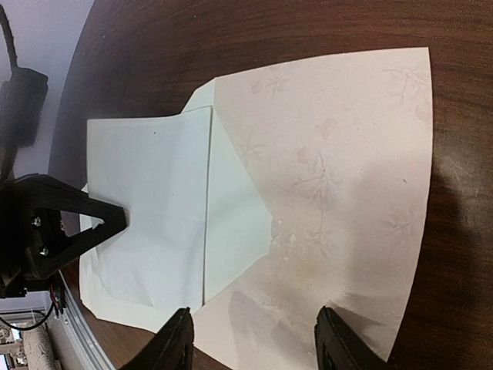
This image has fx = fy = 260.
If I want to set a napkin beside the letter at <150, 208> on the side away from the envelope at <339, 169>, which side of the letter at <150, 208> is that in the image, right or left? left
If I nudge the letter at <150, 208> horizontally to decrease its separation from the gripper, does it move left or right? right
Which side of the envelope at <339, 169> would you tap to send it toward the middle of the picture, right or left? right
